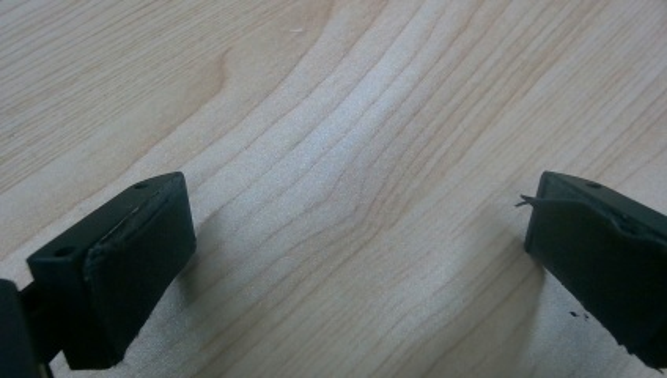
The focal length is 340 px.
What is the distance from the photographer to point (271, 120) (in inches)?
4.37

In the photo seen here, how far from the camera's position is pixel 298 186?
0.335ft

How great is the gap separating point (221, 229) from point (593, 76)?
0.441 ft

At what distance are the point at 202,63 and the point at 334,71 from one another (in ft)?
0.15

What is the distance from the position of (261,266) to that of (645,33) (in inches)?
6.27

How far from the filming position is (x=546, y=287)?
9.1 cm

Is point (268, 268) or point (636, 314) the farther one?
point (268, 268)

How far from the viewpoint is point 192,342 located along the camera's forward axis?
8.6cm

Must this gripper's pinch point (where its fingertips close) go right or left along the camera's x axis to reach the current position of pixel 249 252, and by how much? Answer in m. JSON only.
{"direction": "left", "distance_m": 0.033}

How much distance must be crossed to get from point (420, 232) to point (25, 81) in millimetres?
142

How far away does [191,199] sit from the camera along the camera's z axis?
3.98 inches

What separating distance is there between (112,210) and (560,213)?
9.4 centimetres

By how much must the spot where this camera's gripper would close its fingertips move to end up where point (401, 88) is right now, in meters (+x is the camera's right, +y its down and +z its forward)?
(0.013, -0.036, 0.004)

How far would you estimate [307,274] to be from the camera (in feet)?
0.30

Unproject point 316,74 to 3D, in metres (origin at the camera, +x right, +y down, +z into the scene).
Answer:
(-0.006, -0.040, 0.118)

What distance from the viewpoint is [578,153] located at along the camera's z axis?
0.349 feet

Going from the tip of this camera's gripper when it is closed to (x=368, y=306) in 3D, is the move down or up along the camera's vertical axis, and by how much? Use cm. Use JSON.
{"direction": "down", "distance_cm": 2.9}

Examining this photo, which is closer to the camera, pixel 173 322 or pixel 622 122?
pixel 173 322

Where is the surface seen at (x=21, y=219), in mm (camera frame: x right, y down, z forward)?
(-91, 9, 99)

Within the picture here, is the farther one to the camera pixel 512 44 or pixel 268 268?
pixel 512 44

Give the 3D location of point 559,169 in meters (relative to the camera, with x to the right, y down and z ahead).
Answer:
(0.069, -0.006, 0.104)

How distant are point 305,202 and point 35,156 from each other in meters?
0.09

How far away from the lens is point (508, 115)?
111 millimetres

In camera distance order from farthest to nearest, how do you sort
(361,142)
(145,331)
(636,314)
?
(361,142) > (145,331) > (636,314)

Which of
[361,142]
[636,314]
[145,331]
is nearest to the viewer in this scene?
[636,314]

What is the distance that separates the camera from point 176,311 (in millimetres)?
89

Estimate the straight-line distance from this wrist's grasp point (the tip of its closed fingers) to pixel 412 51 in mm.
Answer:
56
